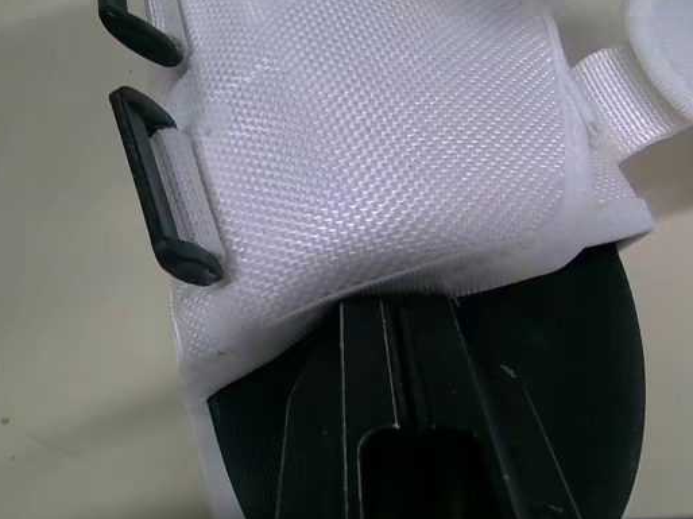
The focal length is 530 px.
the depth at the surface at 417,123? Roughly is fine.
Its depth is about 85mm.
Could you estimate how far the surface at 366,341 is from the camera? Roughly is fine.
71mm, roughly.
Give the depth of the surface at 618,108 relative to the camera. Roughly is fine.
Roughly 101mm.
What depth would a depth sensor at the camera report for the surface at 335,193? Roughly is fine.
It's roughly 80mm from the lens.
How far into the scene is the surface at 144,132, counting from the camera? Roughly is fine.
It's about 86mm away.
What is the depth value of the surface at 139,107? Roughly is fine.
Its depth is about 88mm.
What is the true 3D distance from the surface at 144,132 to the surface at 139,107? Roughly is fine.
Approximately 6mm.
